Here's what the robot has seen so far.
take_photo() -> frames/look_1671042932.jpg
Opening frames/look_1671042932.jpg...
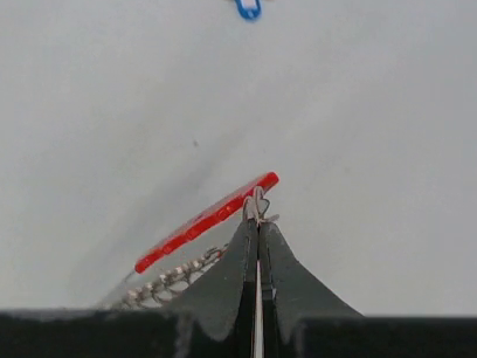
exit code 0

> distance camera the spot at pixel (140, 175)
36.5 cm.
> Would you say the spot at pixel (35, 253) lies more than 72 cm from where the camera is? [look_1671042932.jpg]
No.
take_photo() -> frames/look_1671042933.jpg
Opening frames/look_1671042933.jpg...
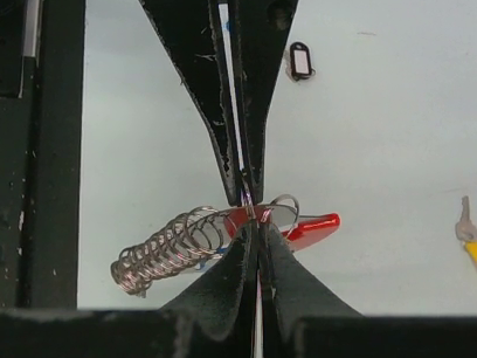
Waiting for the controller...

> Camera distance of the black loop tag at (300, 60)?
48.7 cm.
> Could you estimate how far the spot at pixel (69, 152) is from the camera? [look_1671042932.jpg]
36.1 cm.
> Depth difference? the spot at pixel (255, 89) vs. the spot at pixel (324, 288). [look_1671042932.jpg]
31.6 cm.
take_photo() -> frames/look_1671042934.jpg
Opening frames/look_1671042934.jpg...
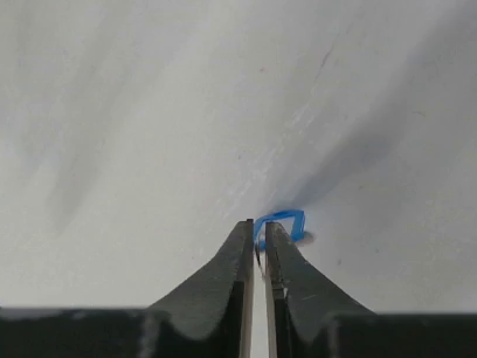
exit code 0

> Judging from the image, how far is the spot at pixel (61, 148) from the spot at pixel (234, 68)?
10.5 cm.
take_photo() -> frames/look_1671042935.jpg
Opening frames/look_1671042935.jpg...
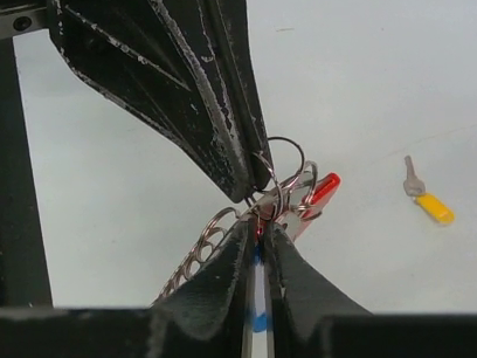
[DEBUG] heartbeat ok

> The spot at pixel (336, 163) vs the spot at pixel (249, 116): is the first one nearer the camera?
No.
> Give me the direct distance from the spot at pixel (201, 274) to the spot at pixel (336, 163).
42.0 cm.
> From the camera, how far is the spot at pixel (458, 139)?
55.4 cm.
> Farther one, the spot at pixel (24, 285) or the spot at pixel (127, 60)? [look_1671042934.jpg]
The spot at pixel (24, 285).
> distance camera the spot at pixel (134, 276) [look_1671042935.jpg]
40.7 cm.
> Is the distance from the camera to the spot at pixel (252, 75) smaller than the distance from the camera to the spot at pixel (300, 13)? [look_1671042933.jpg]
Yes.
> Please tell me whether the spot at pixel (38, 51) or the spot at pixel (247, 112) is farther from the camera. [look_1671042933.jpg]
The spot at pixel (38, 51).
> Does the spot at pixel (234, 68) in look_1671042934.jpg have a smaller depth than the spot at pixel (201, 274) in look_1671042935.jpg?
No.
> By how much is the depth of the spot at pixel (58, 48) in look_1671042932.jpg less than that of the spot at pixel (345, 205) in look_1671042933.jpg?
6.6 cm.
